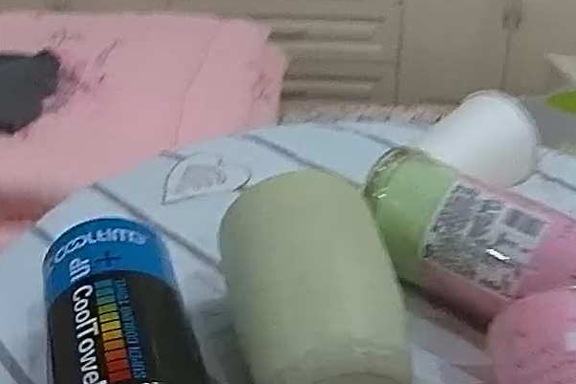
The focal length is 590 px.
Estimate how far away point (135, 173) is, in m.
0.43
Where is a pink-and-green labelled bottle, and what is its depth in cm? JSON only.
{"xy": [480, 230], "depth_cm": 26.3}
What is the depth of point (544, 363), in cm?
20.1
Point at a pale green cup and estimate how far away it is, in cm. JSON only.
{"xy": [310, 309], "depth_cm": 22.1}
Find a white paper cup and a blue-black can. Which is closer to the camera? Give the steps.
White paper cup: pixel (484, 135), depth ≈ 35.3 cm
Blue-black can: pixel (123, 346), depth ≈ 20.3 cm
Compare the depths: 20.3 < 35.3
Answer: blue-black can
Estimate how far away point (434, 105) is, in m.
1.99
